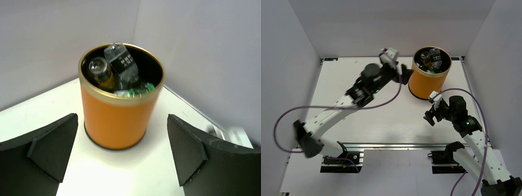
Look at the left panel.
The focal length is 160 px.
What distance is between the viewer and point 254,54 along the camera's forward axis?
0.50 meters

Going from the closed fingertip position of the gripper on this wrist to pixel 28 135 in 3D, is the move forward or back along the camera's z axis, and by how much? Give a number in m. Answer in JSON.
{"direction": "back", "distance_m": 0.058}

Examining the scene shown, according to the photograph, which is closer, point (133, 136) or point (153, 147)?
point (133, 136)

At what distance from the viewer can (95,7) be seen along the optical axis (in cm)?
58.7

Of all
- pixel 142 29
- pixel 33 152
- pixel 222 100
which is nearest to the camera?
pixel 33 152

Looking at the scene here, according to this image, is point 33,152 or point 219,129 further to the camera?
point 219,129

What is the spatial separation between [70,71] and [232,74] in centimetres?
63.7

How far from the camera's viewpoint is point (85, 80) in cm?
34.9

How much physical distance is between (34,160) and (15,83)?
58.7 cm

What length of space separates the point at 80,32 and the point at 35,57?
187 millimetres

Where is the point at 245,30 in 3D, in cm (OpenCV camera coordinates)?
(36.7, -21.3, 49.1)

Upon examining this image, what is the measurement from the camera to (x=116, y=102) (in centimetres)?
34.2

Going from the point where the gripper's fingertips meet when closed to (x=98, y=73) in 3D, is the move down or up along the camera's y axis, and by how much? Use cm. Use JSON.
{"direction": "up", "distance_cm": 8.5}

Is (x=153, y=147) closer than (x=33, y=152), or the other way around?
(x=33, y=152)

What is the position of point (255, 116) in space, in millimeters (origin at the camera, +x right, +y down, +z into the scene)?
(472, 64, 585)

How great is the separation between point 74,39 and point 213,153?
64.1cm

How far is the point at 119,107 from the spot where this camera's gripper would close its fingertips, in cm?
20.4

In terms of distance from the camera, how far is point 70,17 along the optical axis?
21.40 inches

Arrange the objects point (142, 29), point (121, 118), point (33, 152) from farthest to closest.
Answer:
point (142, 29) > point (121, 118) > point (33, 152)

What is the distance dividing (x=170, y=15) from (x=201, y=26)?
13.2 cm

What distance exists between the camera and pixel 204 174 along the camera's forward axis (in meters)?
0.08

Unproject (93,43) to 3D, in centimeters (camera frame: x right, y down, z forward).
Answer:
(-14.6, -23.9, 68.2)

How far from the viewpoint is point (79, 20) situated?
57.4 centimetres

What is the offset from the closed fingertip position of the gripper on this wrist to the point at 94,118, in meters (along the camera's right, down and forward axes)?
(-0.082, 0.032, 0.272)

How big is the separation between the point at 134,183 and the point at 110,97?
29.3 centimetres

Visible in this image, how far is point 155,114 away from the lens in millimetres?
647

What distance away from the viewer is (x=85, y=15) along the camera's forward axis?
576 millimetres
